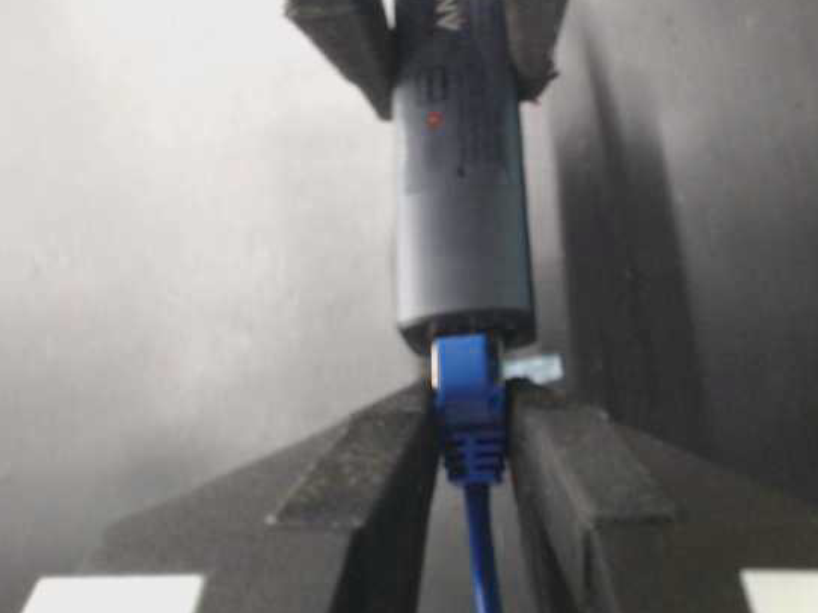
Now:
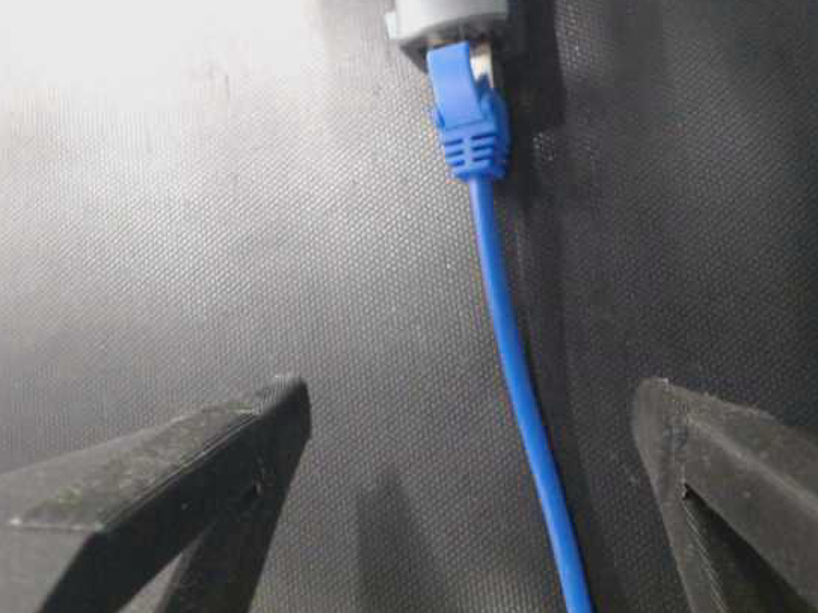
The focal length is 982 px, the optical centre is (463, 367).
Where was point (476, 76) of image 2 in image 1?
moved
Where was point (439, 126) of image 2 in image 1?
moved
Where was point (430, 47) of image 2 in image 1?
moved
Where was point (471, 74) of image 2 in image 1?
moved
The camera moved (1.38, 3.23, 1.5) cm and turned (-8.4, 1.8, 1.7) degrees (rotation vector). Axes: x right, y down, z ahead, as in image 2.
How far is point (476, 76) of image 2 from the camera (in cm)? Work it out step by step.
Same point in image 1: it moved, so can't triangulate
Depth by eye ≈ 17.0 cm
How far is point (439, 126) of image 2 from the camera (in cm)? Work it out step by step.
Same point in image 1: it moved, so can't triangulate
Depth by eye ≈ 16.9 cm
